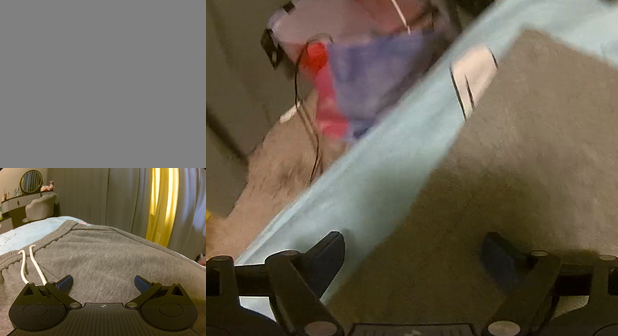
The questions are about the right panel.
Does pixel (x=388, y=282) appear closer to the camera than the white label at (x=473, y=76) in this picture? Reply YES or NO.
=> YES
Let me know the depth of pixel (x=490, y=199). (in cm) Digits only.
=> 15.8
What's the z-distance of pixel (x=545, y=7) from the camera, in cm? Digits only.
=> 23.9
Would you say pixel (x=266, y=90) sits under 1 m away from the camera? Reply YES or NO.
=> YES
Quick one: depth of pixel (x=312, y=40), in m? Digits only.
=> 0.674
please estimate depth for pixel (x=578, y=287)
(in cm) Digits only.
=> 7.9
